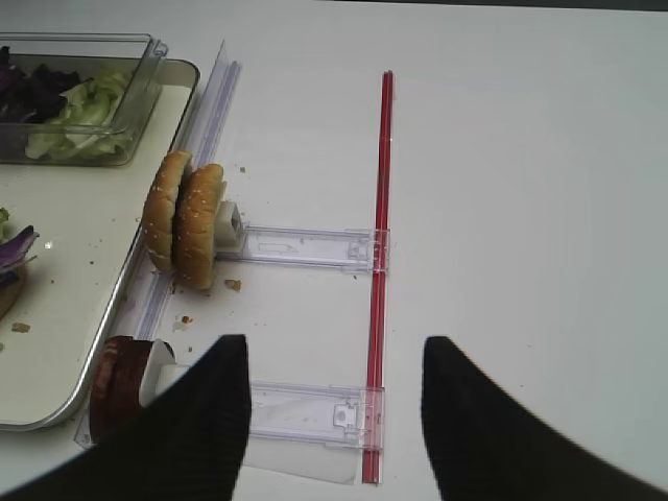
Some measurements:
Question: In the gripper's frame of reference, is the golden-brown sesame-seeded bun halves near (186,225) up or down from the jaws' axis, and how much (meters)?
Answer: Move the gripper 0.044 meters down.

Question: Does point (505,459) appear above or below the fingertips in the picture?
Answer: Point (505,459) appears below the fingertips in the picture.

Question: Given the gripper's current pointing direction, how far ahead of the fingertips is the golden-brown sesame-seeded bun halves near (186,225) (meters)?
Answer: 0.215 meters in the pointing direction.

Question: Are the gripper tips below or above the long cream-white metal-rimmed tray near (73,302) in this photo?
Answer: In the photo, the gripper tips are below the long cream-white metal-rimmed tray near (73,302).

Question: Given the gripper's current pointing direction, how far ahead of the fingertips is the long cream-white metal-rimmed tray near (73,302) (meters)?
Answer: 0.237 meters in the pointing direction.

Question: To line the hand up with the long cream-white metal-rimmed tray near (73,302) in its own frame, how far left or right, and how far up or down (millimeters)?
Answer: It's 193 millimeters left and 112 millimeters down.

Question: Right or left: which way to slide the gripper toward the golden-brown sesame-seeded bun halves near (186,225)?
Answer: Looks like left.

